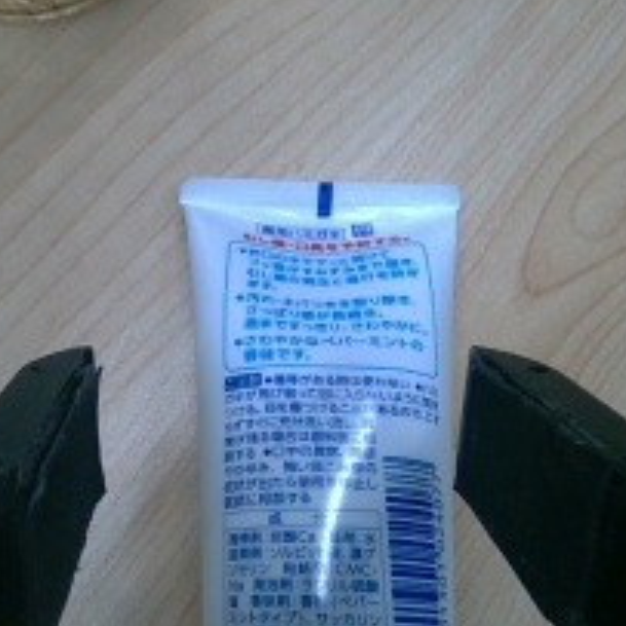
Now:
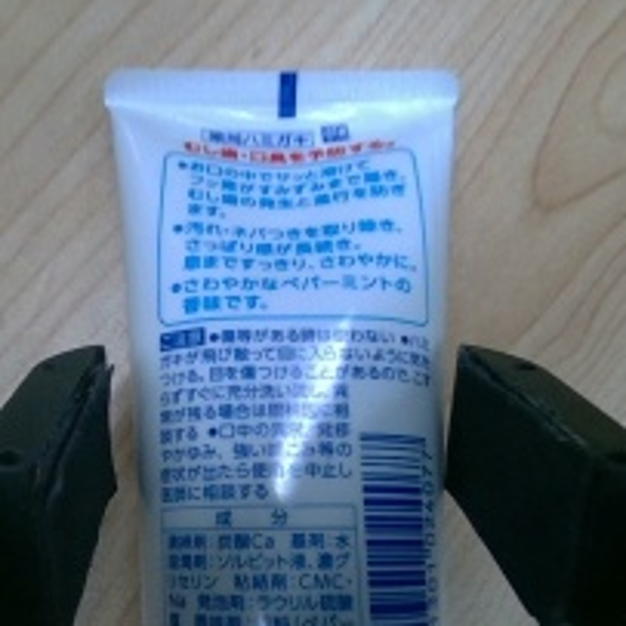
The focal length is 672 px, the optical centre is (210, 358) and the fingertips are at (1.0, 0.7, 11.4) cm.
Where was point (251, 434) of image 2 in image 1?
[297, 454]
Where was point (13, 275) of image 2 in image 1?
[99, 334]
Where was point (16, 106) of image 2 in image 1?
[108, 202]
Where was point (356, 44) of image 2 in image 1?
[378, 163]
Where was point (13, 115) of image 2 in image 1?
[105, 209]
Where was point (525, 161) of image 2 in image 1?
[516, 256]
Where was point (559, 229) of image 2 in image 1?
[545, 310]
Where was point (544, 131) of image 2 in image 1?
[530, 233]
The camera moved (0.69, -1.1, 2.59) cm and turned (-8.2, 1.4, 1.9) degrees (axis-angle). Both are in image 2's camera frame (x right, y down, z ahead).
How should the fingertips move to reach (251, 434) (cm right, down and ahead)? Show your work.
Match in image 1: (297, 454)
Lens distortion: small
With the camera's turn undone = (297, 454) rotated by (8.2, -1.4, -1.9) degrees = (281, 354)
Disparity in y = 354 - 434 = -80 px
Pixels from centre = 354 - 358 = -4 px
Depth = (focal length * move down - pixels from centre * move ahead) / disparity = (672 * (-1.1) - (-4) * 2.59) / (-80) = (-739.2 - (-10.36)) / (-80) = -728.84 / (-80) = 9.1 cm
Right of the camera = (x - centre x) * depth / focal length = (251 - 210) * 9.1 / 672 = 0.6 cm
Down from the camera = (y - centre y) * depth / focal length = (434 - 358) * 9.1 / 672 = 1.0 cm
From the fingertips = (right, down, depth) - fingertips = (0.6, 1.0, 9.1) - (1.0, 0.7, 11.4) = (-0.4, 0.3, -2.3) cm
If I closed now, would that point be between the fingertips? yes
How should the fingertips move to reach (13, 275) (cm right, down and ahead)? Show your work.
Match in image 1: (99, 334)
Lens distortion: small
With the camera's turn undone = (99, 334) rotated by (8.2, -1.4, -1.9) degrees = (78, 240)
Disparity in x = 78 - 13 = 65 px
Pixels from centre = 78 - 210 = -132 px
Depth = (focal length * move right - pixels from centre * move ahead) / disparity = (672 * 0.69 - (-132) * 2.59) / 65 = (463.68 - (-341.88)) / 65 = 805.56 / 65 = 12.4 cm
Right of the camera = (x - centre x) * depth / focal length = (13 - 210) * 12.4 / 672 = -3.6 cm
Down from the camera = (y - centre y) * depth / focal length = (275 - 358) * 12.4 / 672 = -1.5 cm
From the fingertips = (right, down, depth) - fingertips = (-3.6, -1.5, 12.4) - (1.0, 0.7, 11.4) = (-4.6, -2.2, 1.0) cm
If I closed now, would that point be between the fingertips? no
